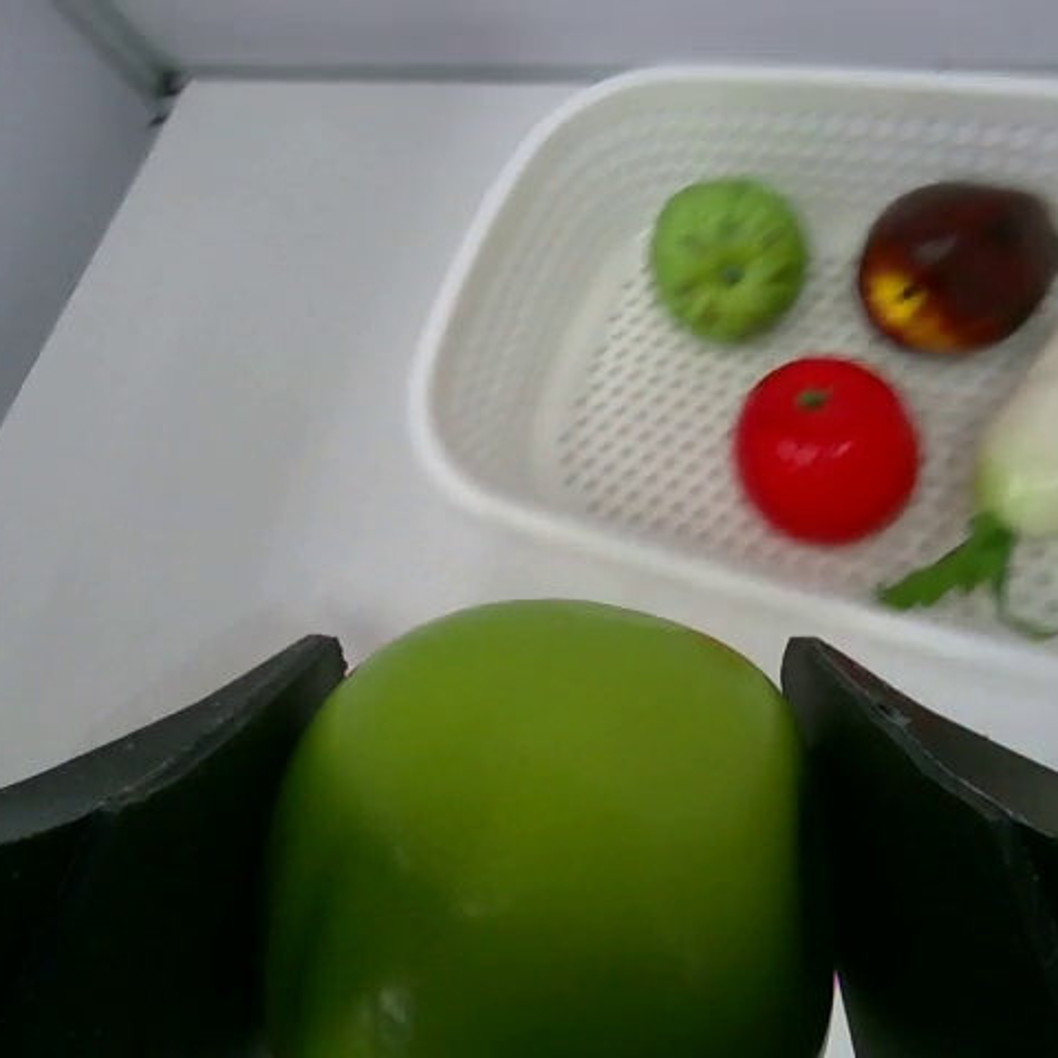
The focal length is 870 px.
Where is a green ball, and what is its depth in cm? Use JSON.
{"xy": [730, 258], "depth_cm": 38.7}
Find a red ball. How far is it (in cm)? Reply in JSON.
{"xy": [827, 448], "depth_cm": 33.6}
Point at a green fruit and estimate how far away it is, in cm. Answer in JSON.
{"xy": [554, 838], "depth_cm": 9.1}
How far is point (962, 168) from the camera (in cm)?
38.6
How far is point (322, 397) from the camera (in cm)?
51.5
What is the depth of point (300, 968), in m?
0.09
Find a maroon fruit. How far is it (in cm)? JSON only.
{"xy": [962, 265], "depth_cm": 34.6}
